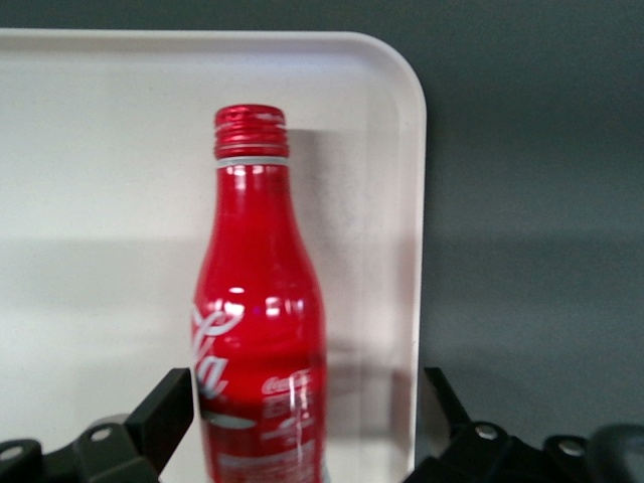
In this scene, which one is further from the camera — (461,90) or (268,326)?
(461,90)

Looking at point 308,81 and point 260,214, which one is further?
point 308,81

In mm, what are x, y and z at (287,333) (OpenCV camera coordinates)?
(-13, 31, 132)

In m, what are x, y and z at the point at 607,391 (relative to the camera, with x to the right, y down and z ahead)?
(0.137, 0.073, 0.187)

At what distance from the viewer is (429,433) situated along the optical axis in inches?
4.88

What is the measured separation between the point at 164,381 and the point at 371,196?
11.3cm

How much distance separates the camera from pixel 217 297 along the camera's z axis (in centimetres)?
13.2

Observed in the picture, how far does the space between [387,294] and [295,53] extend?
11.7 cm

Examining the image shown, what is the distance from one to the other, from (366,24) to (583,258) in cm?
14.9

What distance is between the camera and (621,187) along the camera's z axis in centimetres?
18.0

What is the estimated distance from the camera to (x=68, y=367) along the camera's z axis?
0.602 feet

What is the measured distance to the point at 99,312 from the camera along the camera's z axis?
182mm

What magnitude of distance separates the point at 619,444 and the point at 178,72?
0.893 ft

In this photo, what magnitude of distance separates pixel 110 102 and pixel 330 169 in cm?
10.5

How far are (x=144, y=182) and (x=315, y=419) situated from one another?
0.13 m

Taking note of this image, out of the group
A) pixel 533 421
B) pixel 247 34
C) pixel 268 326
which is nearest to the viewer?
pixel 268 326

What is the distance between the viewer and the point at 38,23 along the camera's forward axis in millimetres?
173

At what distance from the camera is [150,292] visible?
0.18 metres

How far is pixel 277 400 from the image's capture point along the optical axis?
0.13 meters

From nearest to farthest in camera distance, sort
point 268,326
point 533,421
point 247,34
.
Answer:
point 268,326 → point 247,34 → point 533,421

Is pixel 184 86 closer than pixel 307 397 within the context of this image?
No

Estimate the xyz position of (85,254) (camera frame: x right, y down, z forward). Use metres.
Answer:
(-0.113, 0.006, 0.180)

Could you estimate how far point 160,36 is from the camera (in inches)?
6.55
